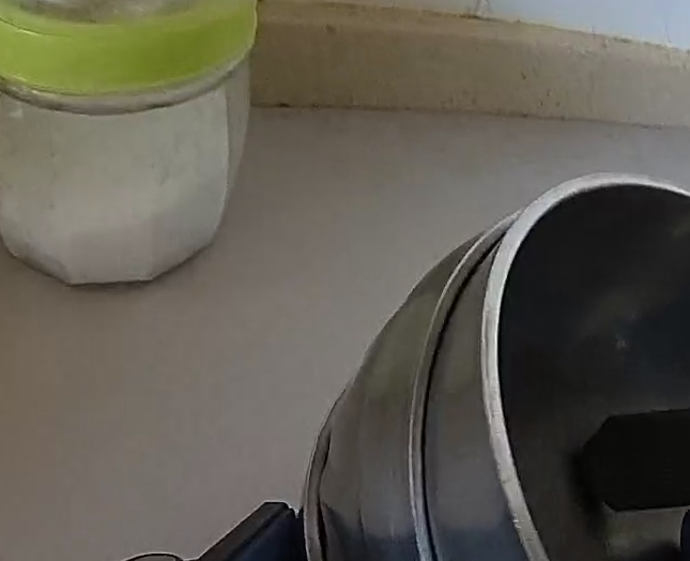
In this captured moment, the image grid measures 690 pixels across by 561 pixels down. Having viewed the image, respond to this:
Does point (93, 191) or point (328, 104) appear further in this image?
point (328, 104)

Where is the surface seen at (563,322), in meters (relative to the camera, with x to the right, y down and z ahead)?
(0.039, 0.008, 0.141)

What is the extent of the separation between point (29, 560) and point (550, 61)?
0.29 m

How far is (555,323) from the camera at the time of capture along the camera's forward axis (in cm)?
14.0

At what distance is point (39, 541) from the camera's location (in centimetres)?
17.7

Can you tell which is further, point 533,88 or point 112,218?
point 533,88

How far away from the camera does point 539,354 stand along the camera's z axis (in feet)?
0.46

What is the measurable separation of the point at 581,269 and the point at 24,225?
0.507 feet

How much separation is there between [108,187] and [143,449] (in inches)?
2.68

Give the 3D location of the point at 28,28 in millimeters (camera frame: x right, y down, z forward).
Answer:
(-76, -59, 171)

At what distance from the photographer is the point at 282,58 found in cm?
30.7

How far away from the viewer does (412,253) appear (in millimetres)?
274

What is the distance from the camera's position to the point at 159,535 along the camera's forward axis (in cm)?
18.4

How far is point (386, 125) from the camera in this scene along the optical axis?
32.6 cm

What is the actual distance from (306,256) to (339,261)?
0.036 feet

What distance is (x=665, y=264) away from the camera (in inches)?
5.56

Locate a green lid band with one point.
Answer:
(111, 48)

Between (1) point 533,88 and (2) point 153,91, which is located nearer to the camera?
(2) point 153,91
